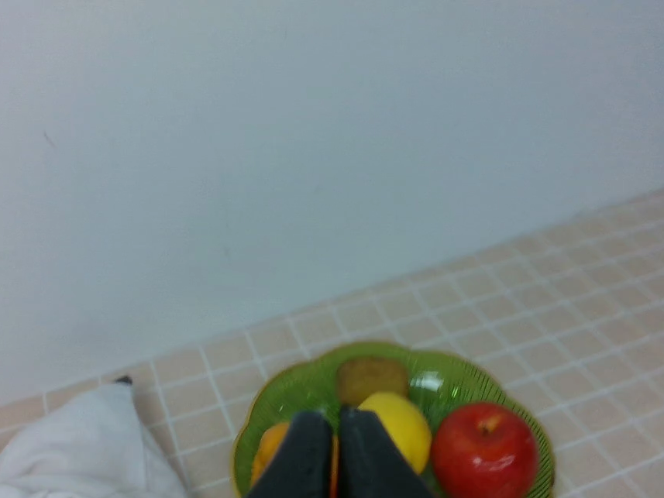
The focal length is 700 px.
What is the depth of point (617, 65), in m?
0.762
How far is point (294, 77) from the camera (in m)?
0.572
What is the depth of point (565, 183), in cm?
84.8
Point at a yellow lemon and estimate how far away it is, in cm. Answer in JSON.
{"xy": [403, 420], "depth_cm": 53.1}
